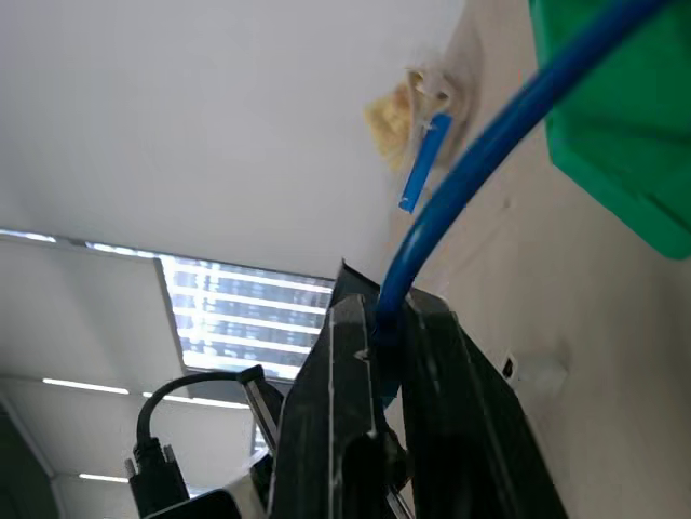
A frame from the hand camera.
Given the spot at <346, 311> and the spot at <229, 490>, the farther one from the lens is the spot at <229, 490>.
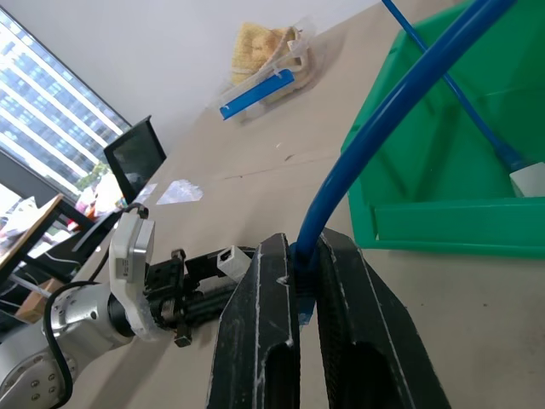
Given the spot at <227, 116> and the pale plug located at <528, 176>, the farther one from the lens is the spot at <227, 116>.
